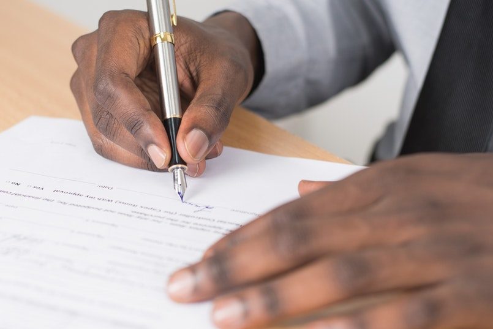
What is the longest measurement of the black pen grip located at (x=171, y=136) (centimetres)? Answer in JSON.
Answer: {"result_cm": 2.0}
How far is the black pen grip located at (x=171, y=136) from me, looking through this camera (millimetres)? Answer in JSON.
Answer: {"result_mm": 405}
